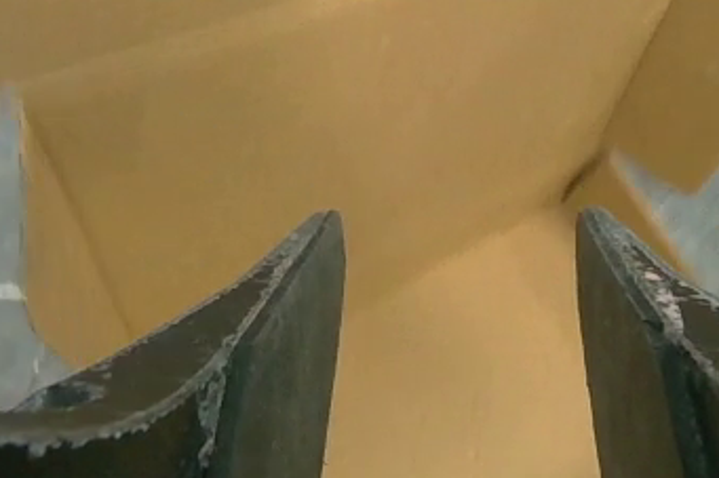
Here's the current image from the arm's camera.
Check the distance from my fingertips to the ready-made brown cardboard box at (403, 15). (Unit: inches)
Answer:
The gap between the jaw tips and the ready-made brown cardboard box at (403, 15) is about 4.9 inches.
